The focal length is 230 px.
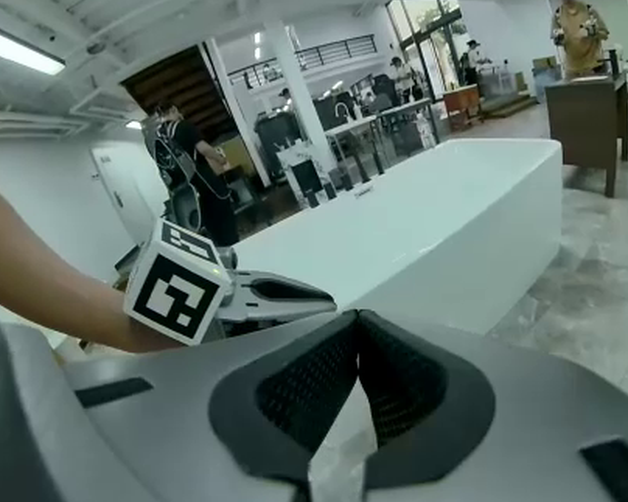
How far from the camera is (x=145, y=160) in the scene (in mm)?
4397

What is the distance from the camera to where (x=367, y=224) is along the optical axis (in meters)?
0.829

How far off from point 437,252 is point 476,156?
0.696 m

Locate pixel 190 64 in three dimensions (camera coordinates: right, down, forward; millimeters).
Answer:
(-2032, -2675, 2792)

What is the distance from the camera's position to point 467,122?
3262mm

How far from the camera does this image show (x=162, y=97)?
3087 mm

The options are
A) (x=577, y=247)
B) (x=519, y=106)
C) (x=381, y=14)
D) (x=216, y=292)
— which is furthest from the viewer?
(x=381, y=14)

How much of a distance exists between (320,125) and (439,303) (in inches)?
117.58

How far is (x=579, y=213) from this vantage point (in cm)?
86.9

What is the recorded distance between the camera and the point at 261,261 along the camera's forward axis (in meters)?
0.915

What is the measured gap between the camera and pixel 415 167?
3.502 ft

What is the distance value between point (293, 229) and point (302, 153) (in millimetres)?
1974

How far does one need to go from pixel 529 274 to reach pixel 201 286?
1.155 meters

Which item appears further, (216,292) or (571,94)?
(571,94)

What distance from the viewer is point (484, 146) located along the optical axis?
2.996ft

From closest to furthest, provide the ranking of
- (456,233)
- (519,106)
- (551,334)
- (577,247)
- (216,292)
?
(216,292) < (456,233) < (551,334) < (577,247) < (519,106)

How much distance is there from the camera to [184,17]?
6.351 ft

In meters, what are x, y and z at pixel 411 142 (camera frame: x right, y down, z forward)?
(1.526, -1.719, 3.266)

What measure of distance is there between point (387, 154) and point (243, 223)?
2.436 m

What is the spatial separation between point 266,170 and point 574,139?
359.5 centimetres

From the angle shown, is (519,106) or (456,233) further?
(519,106)

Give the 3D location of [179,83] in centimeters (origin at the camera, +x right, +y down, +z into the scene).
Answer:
(-227.4, -250.2, 301.5)

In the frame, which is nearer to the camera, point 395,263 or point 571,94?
point 395,263
